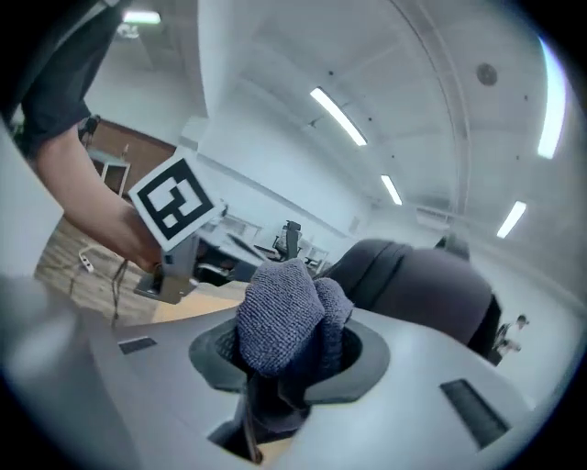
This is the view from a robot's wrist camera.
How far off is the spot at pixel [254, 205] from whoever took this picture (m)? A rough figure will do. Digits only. 3.14
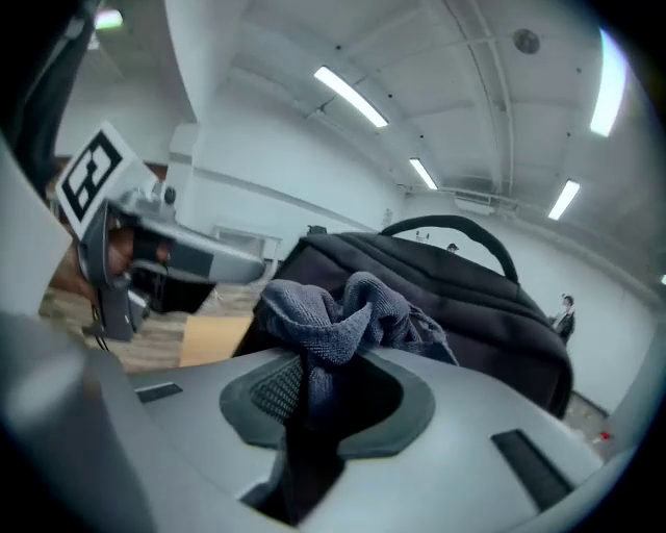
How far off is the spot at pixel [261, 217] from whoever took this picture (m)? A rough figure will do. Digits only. 2.94
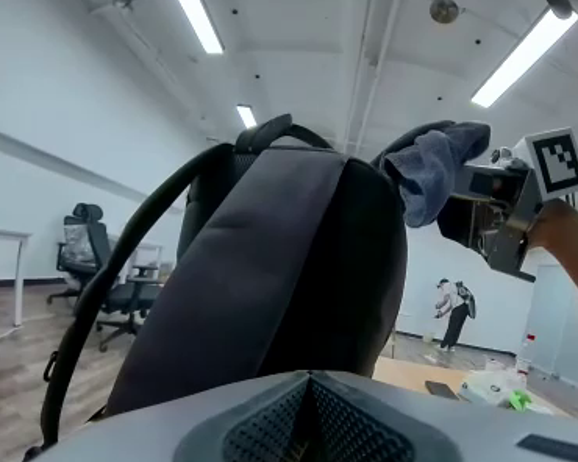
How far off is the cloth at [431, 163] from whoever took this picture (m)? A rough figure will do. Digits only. 0.19
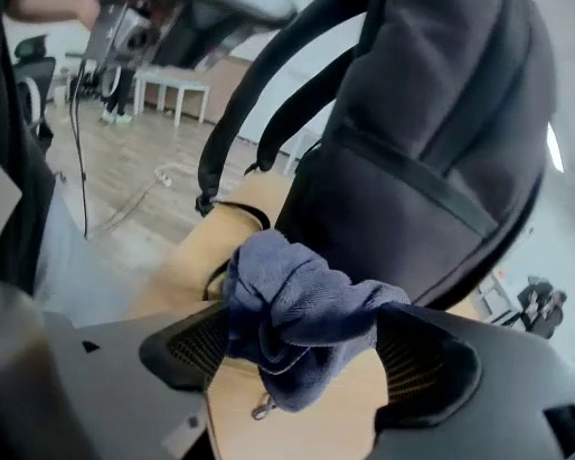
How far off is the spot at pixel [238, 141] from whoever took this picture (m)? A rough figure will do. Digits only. 2.81
